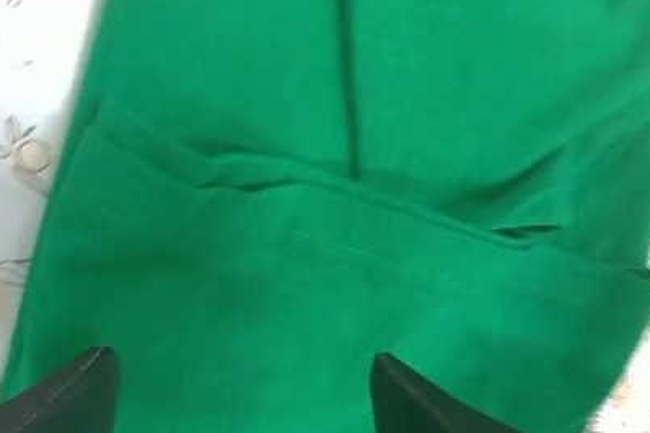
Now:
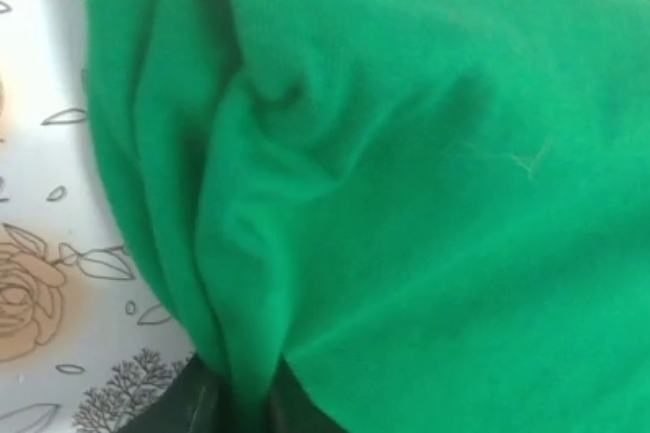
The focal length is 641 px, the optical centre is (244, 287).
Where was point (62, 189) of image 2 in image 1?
out of view
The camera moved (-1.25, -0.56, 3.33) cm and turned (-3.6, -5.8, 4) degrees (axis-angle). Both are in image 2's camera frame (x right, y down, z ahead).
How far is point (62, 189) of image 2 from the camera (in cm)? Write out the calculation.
Match in image 1: out of view, so can't triangulate
Estimated depth ~ 12.2 cm
